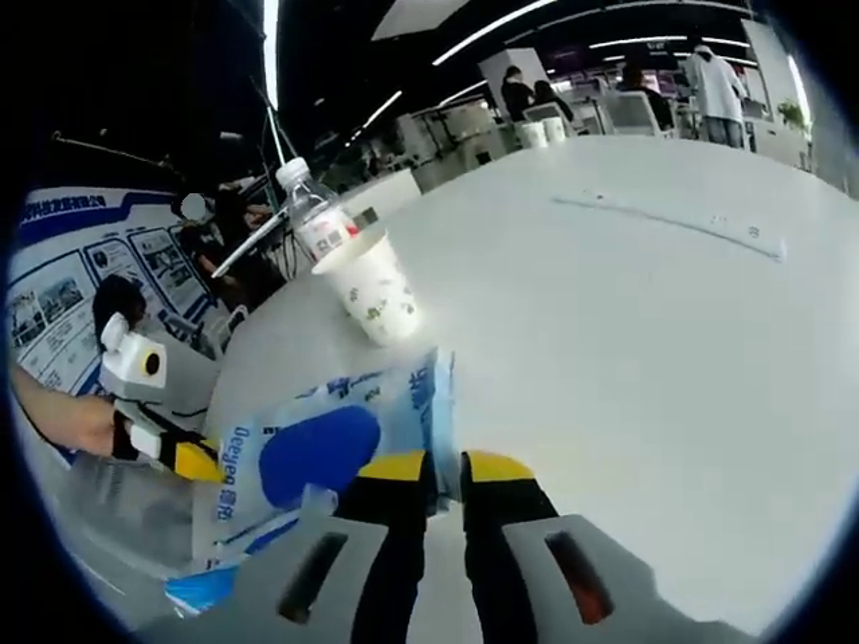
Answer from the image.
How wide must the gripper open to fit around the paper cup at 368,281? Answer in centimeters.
Just about 4.9 centimeters.
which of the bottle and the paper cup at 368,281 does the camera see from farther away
It's the bottle.
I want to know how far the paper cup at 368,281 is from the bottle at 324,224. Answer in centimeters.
About 9.6 centimeters apart.
